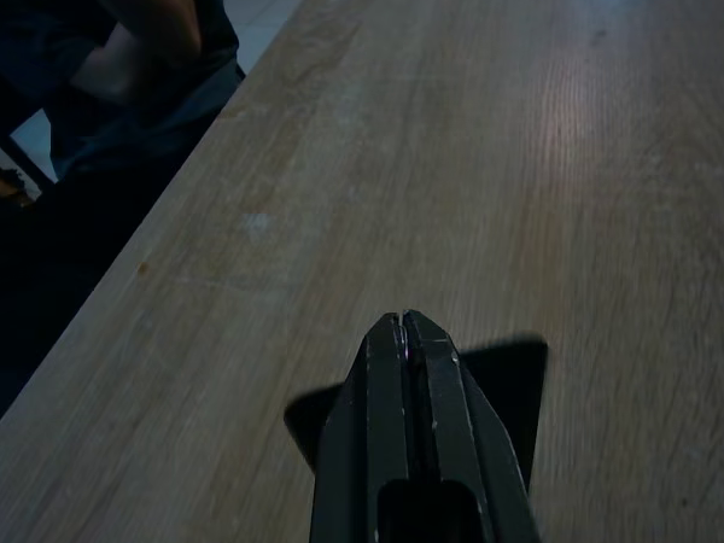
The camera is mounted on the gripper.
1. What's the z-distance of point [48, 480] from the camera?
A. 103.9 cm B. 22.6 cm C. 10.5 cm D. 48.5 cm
B
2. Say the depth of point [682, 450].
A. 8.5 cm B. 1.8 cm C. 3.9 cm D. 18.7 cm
D
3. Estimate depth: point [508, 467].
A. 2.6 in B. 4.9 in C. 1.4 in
A
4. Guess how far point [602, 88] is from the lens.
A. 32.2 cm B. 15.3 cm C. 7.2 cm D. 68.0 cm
A
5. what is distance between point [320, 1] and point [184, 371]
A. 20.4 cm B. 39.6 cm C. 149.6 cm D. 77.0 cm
B
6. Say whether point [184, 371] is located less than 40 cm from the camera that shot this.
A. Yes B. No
A
